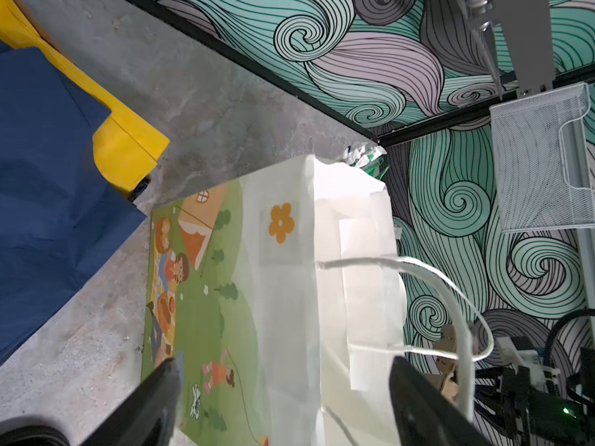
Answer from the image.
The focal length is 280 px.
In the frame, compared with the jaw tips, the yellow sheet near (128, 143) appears higher.
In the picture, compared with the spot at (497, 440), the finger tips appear higher.
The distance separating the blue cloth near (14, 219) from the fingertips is 0.26 m.
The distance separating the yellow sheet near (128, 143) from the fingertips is 0.28 m.
